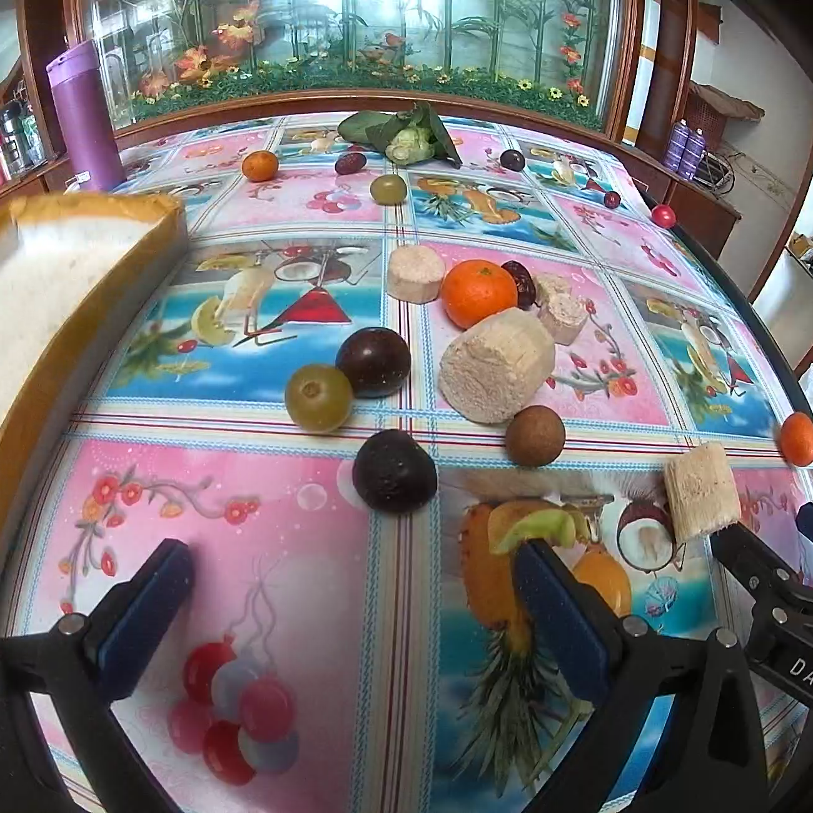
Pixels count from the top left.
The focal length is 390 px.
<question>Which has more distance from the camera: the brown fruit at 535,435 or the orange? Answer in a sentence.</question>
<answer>Of the orange and the brown fruit at 535,435, the one farther from the camera is the orange.</answer>
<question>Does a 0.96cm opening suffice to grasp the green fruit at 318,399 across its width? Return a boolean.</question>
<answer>false</answer>
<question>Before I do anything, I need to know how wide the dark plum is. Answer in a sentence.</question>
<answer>The true width of the dark plum is 2.6cm.</answer>
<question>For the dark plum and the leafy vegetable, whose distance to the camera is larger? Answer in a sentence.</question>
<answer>Between the dark plum and the leafy vegetable, the greater distance from the camera belongs to the leafy vegetable.</answer>
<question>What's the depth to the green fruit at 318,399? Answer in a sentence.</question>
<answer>The distance between the lens and the green fruit at 318,399 is 12.0cm.</answer>
